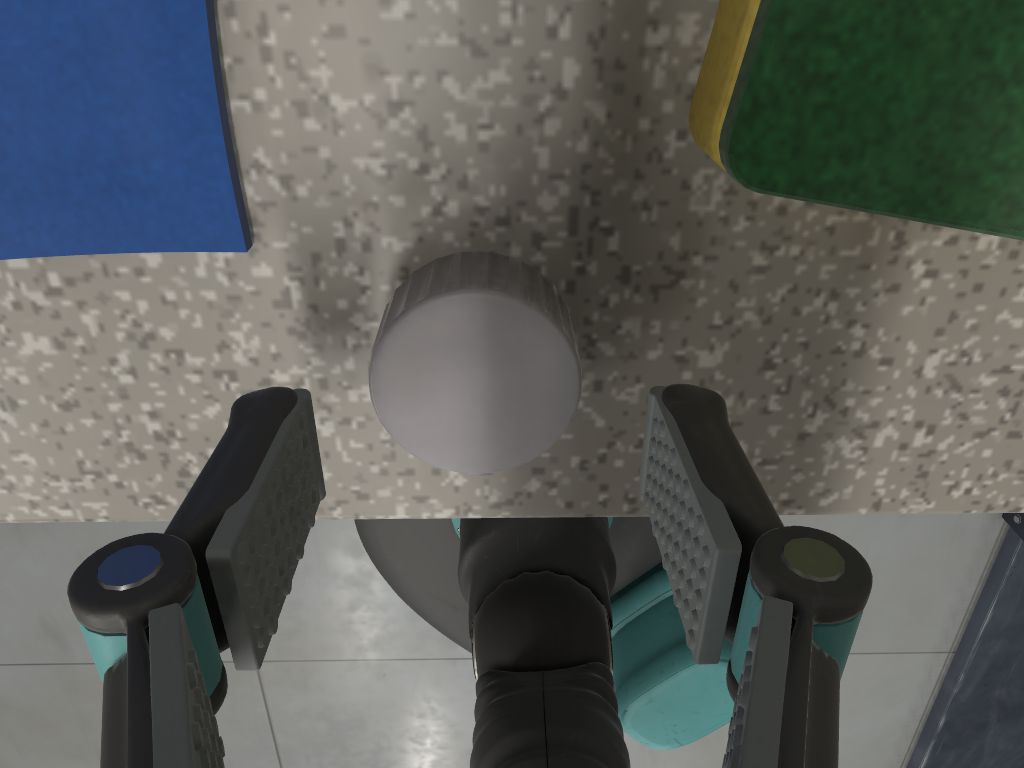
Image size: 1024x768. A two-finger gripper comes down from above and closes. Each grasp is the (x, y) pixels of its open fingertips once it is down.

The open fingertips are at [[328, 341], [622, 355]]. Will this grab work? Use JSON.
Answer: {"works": true}

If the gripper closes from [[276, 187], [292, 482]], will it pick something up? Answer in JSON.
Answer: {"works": false, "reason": "misses"}

